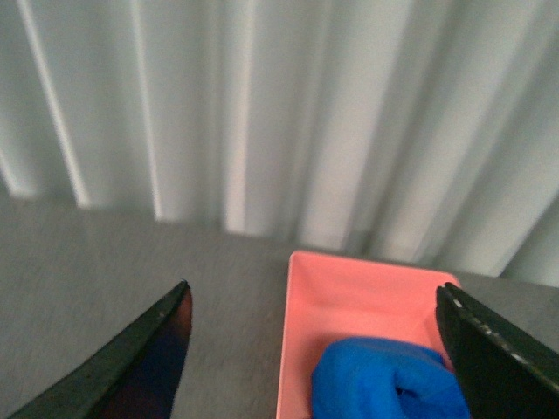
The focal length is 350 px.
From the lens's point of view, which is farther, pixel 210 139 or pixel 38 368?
pixel 210 139

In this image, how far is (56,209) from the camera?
69.9 cm

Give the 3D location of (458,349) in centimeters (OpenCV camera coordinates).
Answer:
(4.6, 3.5, 8.8)

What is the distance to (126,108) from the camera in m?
0.592

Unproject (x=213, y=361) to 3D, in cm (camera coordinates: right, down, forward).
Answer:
(-9.1, 20.3, 47.5)

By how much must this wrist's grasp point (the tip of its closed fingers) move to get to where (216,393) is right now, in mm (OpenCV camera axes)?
(-89, 206, 340)

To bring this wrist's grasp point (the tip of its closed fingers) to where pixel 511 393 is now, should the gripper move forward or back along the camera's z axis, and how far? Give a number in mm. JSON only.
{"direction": "back", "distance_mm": 29}

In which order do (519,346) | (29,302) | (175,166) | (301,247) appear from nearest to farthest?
(519,346), (29,302), (175,166), (301,247)

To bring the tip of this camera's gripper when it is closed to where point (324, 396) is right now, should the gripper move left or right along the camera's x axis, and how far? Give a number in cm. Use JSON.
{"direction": "right", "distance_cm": 4.3}

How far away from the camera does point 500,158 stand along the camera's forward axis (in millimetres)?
549

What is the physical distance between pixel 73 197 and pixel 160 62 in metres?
0.390

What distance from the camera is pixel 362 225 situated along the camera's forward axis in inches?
26.60

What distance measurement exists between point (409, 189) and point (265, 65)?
12.41 inches

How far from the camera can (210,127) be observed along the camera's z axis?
1.968ft

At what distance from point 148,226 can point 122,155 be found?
144mm

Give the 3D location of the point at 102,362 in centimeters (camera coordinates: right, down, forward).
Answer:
(-3.5, 3.0, 6.9)

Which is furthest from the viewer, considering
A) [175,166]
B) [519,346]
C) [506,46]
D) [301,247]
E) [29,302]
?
[301,247]

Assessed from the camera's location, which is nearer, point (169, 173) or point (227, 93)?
point (227, 93)

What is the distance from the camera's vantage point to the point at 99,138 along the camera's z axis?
0.612 metres

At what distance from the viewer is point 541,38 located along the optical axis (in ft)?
1.441

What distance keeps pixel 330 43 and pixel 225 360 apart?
461 mm

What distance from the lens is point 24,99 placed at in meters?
0.593

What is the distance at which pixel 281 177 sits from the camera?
2.033ft

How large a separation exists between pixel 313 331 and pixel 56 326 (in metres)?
0.372

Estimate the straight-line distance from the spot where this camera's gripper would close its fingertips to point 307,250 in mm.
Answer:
593

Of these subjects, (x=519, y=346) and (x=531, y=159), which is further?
(x=531, y=159)

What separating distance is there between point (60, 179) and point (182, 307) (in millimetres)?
749
